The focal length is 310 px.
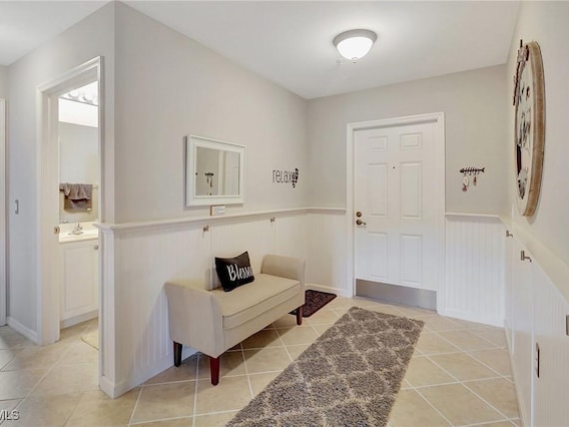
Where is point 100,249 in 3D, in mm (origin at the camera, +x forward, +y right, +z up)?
(1955, -1184, -228)

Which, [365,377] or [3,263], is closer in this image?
[365,377]

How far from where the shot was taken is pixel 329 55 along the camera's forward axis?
9.18 feet

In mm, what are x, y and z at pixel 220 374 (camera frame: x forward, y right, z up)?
(2198, -455, -1141)

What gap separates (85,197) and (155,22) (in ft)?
7.76

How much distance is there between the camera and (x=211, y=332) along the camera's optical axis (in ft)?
6.57

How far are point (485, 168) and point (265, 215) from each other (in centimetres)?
222

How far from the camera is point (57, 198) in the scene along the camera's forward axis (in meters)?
2.60

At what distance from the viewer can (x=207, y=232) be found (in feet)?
8.48

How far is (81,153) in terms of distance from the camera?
367 cm

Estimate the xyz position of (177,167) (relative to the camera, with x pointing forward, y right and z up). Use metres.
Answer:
(2.33, -0.81, 0.34)

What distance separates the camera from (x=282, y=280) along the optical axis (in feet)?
9.48

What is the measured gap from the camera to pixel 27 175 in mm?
2621

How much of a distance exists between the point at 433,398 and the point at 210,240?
1.91 metres

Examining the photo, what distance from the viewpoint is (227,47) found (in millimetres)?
2598

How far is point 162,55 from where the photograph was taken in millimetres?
2200

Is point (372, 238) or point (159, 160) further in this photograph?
point (372, 238)

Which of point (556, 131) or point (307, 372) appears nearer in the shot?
point (556, 131)

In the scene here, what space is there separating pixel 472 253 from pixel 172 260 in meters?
2.86

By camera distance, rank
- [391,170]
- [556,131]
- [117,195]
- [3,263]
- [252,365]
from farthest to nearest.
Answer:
[391,170], [3,263], [252,365], [117,195], [556,131]

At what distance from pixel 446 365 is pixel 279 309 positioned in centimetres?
130

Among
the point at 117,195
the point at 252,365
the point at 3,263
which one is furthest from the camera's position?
the point at 3,263

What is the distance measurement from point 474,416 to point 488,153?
2.35 meters
